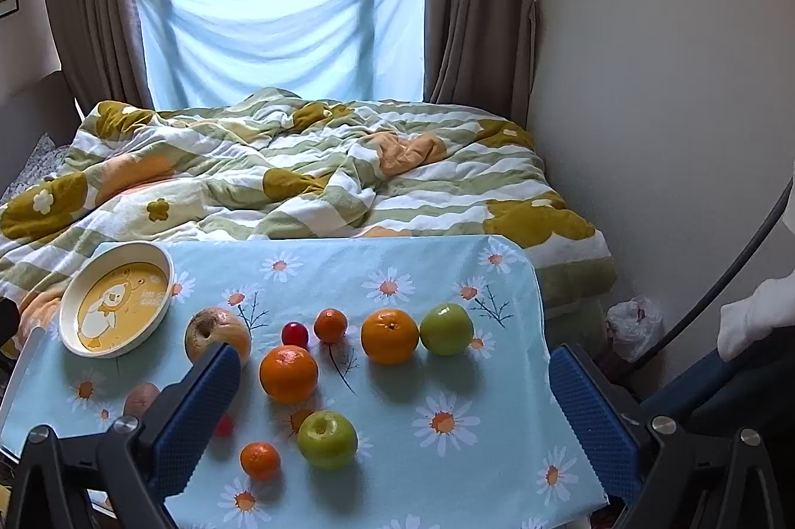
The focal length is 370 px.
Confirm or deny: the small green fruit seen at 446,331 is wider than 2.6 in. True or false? False
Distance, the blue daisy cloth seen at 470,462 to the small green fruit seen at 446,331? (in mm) Roughly 131 mm.
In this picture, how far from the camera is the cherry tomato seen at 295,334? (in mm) The camera is 360 mm from the cherry tomato seen at 295,334.
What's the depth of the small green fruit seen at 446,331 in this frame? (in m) It's roughly 0.347 m from the lens.
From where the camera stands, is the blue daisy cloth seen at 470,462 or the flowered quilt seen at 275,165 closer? The blue daisy cloth sits closer.
